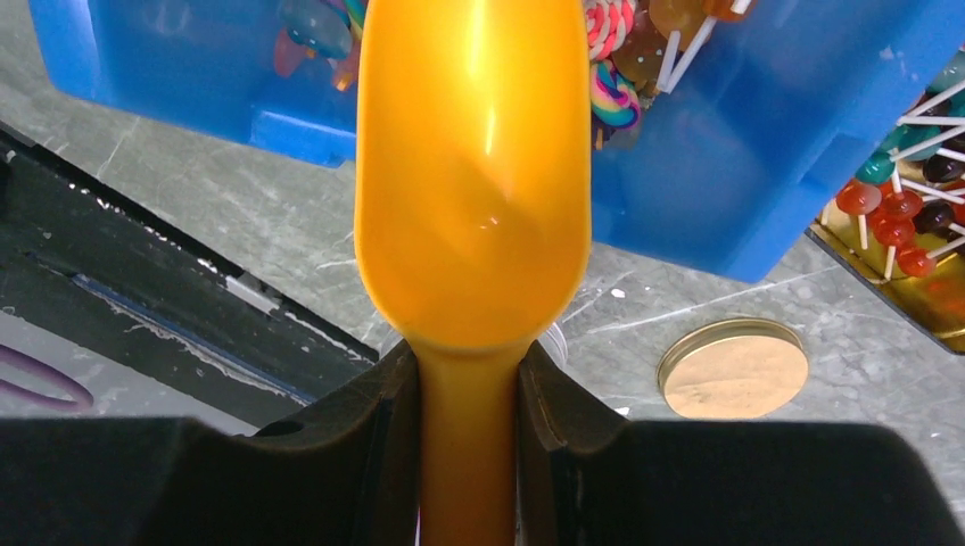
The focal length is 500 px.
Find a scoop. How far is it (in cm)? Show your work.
Pixel: (473, 187)
Endpoints: (361, 273), (583, 273)
Size in the image = 583 - 361 = 222 px
Actual size ~ 5.3 cm
Distance = focal length * actual size / size in the image = 500 * 5.3 / 222 = 11.9 cm
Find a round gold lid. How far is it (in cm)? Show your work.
Pixel: (732, 372)
Endpoints: (658, 369), (807, 369)
Size in the image = 807 - 658 = 149 px
Actual size ~ 8.3 cm
Distance = focal length * actual size / size in the image = 500 * 8.3 / 149 = 27.9 cm
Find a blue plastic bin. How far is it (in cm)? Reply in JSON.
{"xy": [806, 79], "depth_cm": 10.6}
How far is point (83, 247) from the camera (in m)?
0.258
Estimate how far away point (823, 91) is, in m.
0.101
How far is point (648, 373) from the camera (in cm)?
30.7
